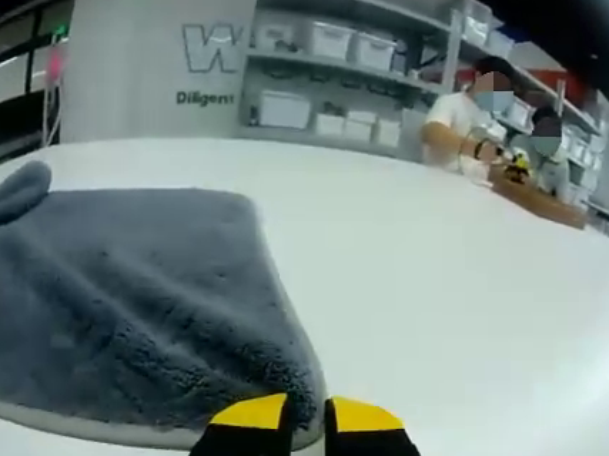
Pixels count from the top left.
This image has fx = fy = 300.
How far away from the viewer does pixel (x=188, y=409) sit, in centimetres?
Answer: 9.8 centimetres.
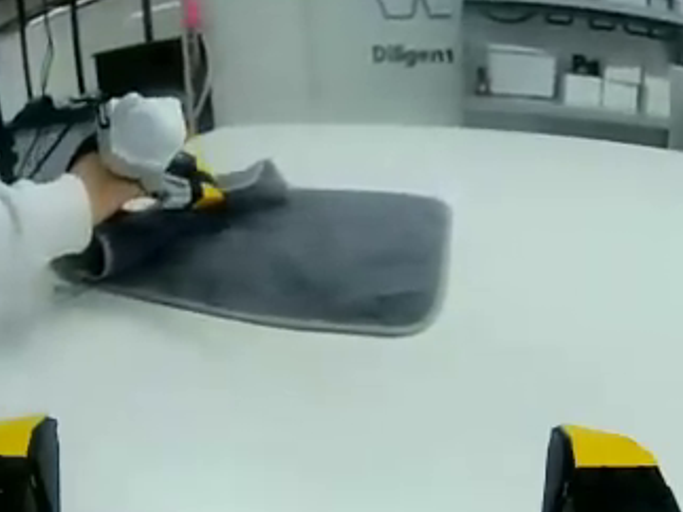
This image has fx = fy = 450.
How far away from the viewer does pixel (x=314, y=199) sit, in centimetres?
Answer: 64.3 centimetres.
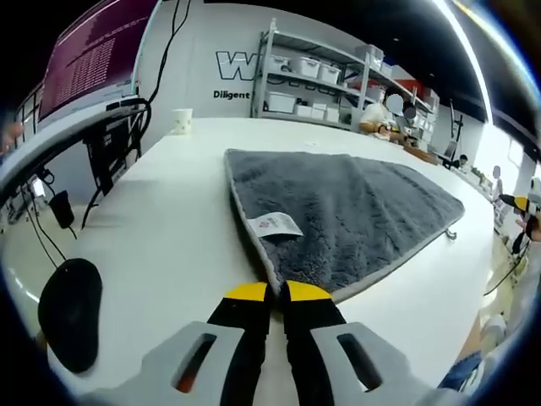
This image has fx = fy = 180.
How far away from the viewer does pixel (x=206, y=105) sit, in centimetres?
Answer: 218.9 centimetres.
